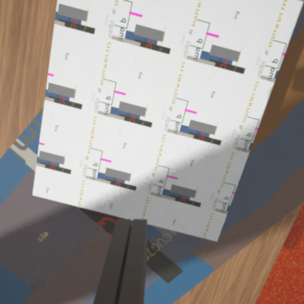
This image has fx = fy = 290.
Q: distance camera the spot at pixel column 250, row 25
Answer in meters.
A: 0.181 meters
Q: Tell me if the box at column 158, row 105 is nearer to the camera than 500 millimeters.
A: Yes
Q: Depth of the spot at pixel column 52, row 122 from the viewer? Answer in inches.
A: 8.3 inches
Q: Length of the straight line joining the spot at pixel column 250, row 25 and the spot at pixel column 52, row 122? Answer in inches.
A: 5.9 inches
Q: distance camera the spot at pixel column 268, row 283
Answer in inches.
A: 49.2 inches
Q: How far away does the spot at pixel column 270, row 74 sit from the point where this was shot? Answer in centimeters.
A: 18.9 centimeters
